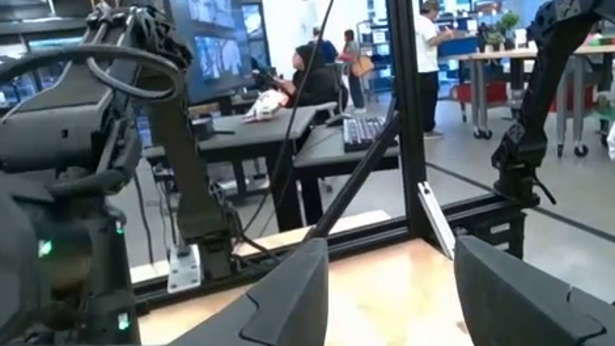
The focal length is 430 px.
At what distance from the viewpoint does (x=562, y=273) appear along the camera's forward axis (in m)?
2.075

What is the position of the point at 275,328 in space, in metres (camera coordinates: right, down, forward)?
(-0.005, 0.023, 0.063)

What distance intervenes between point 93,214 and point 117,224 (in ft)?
0.084

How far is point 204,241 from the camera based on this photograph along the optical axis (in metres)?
0.694

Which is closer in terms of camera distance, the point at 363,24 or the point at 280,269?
the point at 280,269

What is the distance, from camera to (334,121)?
1.669m

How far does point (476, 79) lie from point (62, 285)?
4.944 meters

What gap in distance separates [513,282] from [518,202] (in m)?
0.842

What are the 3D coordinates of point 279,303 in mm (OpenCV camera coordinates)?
(-4, 22, 71)

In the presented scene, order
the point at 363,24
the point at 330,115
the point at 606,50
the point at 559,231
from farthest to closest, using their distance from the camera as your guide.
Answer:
the point at 363,24
the point at 606,50
the point at 559,231
the point at 330,115

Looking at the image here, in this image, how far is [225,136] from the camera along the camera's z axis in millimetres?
1324

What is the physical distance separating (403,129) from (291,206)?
0.612 metres

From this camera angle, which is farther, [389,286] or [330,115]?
[330,115]

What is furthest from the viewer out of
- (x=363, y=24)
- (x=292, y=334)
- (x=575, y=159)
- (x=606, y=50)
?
(x=363, y=24)

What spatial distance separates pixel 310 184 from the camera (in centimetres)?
127.4

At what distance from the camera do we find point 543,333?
0.062 meters

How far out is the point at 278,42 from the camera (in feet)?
16.642

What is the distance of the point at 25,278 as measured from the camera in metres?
0.192

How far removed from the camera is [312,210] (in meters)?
1.303

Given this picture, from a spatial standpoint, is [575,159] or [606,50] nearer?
[606,50]

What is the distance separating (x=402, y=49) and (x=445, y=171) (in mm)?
3149

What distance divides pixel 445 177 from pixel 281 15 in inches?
110.04

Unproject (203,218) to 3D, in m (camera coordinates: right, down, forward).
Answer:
(-0.154, 0.068, 0.652)
